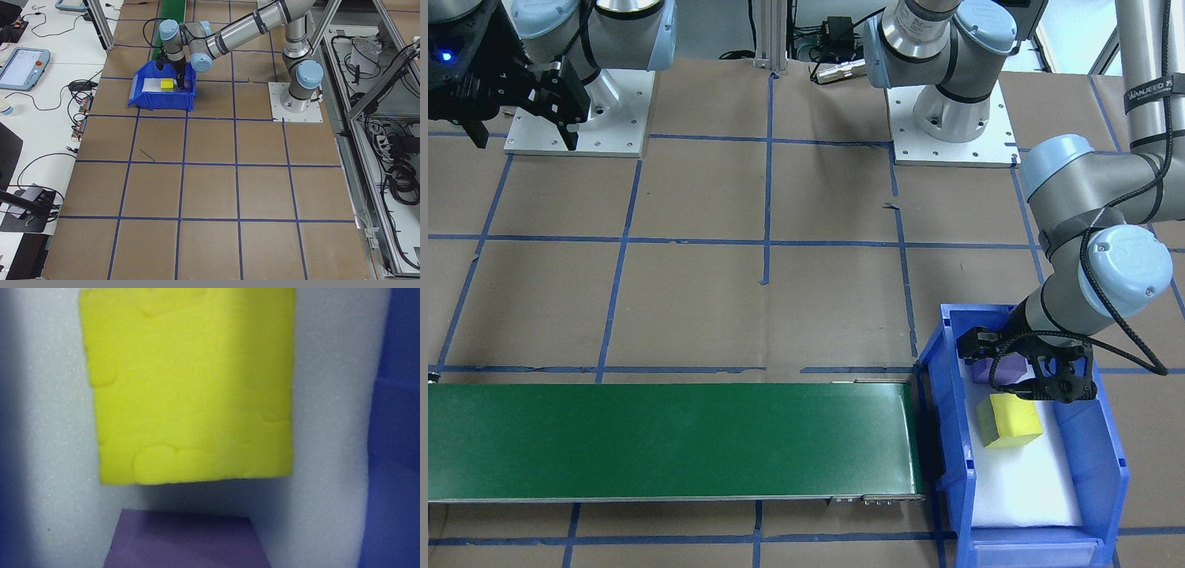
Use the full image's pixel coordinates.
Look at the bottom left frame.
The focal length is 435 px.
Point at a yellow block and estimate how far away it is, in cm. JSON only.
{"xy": [192, 377], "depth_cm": 12.6}
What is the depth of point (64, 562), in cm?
20.5
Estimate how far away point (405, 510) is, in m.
0.168
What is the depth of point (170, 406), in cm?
12.9
